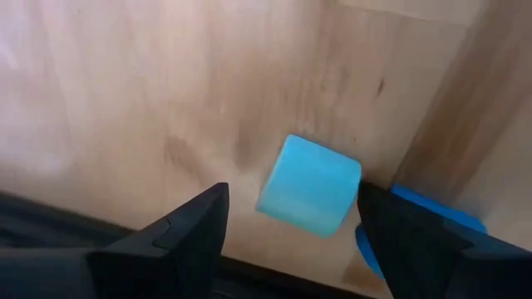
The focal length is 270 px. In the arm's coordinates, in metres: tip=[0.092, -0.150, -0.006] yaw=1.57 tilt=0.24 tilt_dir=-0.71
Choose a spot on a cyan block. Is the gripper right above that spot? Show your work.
Cyan block: pixel (309, 185)
Spot straight below the gripper: (293, 199)
Offset right in the image ~ 0.006 m
Offset up in the image ~ 0.016 m
Image right, in the arm's axes = (cos(yaw), sin(yaw)) = (cos(1.57), sin(1.57)) = (0.001, 1.000)
Image up, in the arm's axes = (-sin(yaw), cos(yaw)) = (-1.000, 0.001)
Move = offset right * image right + offset up * image up = 0.006 * (0.001, 1.000) + 0.016 * (-1.000, 0.001) = (-0.016, 0.006) m
Goal = tip + move = (0.092, -0.150) + (-0.016, 0.006) = (0.076, -0.144) m
Distance to move = sqrt((-0.016)**2 + 0.006**2) = 0.017 m
Lined up (within 0.02 m)? 0.017 < 0.02, so yes
